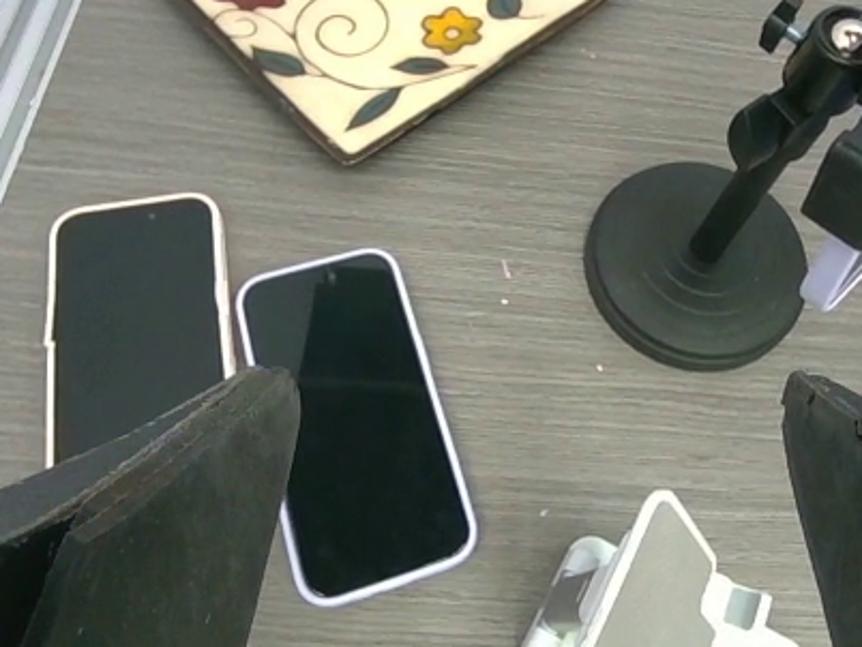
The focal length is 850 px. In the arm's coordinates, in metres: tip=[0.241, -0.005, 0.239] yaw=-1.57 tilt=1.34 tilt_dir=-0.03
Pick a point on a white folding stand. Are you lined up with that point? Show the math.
White folding stand: pixel (648, 645)
Going straight down, the gripper lands at: (485, 570)
Gap right in the picture ≈ 0.048 m
Gap up in the picture ≈ -0.035 m
Picture right, in the arm's axes = (cos(yaw), sin(yaw)) = (cos(-1.57), sin(-1.57)) = (0.001, -1.000)
Picture up, in the arm's axes = (-sin(yaw), cos(yaw)) = (1.000, 0.001)
Move = gap right × picture right + gap up × picture up = 0.048 × (0.001, -1.000) + (-0.035) × (1.000, 0.001) = (-0.035, -0.048) m
New position = tip + move = (0.241, -0.005) + (-0.035, -0.048) = (0.206, -0.053) m
Length of the move = √((-0.035)² + (-0.048)²) = 0.059 m
Lined up (within 0.02 m)? 0.059 ≥ 0.02, so no
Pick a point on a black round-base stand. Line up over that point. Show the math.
Black round-base stand: pixel (691, 313)
Going straight down, the gripper lands at: (485, 570)
Gap right in the picture ≈ 0.093 m
Gap up in the picture ≈ 0.114 m
Picture right, in the arm's axes = (cos(yaw), sin(yaw)) = (cos(-1.57), sin(-1.57)) = (0.001, -1.000)
Picture up, in the arm's axes = (-sin(yaw), cos(yaw)) = (1.000, 0.001)
Move = gap right × picture right + gap up × picture up = 0.093 × (0.001, -1.000) + 0.114 × (1.000, 0.001) = (0.114, -0.093) m
New position = tip + move = (0.241, -0.005) + (0.114, -0.093) = (0.355, -0.098) m
Length of the move = √(0.114² + (-0.093)²) = 0.147 m
Lined up before the move (within 0.02 m)? 0.147 ≥ 0.02, so no
